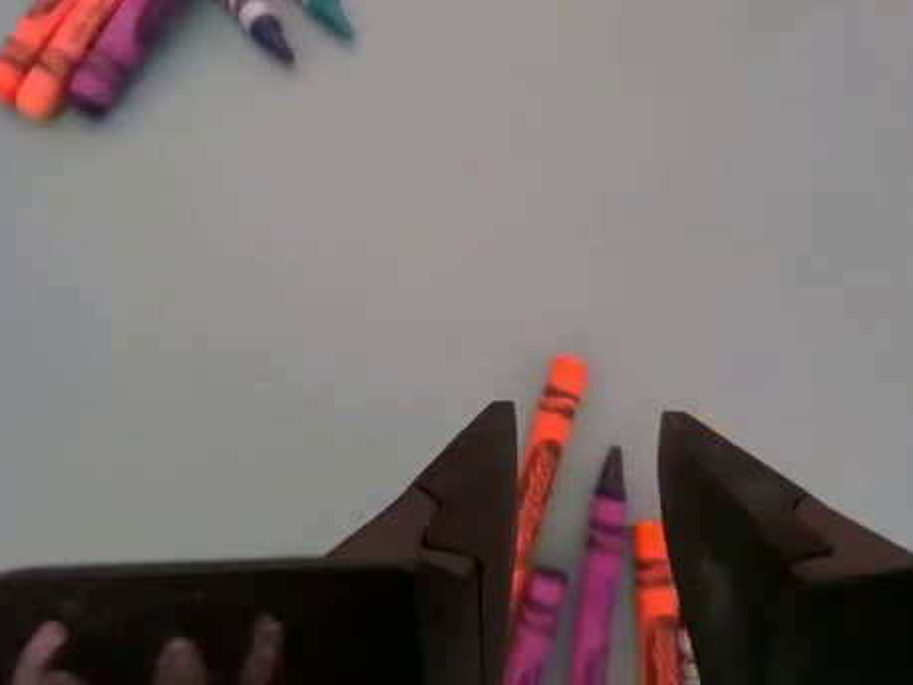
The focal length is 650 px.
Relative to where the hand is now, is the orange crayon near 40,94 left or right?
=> Left
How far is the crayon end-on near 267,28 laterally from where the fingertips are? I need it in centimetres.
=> 8.2 cm left
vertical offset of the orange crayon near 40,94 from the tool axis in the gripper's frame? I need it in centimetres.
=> 5.5 cm up
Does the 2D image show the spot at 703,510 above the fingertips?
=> No
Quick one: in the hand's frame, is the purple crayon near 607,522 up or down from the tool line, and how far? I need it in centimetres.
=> 4.3 cm down
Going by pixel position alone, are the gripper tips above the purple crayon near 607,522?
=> Yes
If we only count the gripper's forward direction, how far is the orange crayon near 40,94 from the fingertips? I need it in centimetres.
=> 7.3 cm
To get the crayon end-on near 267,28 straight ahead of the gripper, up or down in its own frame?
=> Up
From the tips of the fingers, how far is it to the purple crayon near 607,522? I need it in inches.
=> 2.2 in
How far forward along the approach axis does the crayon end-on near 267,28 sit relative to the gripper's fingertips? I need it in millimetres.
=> 92 mm
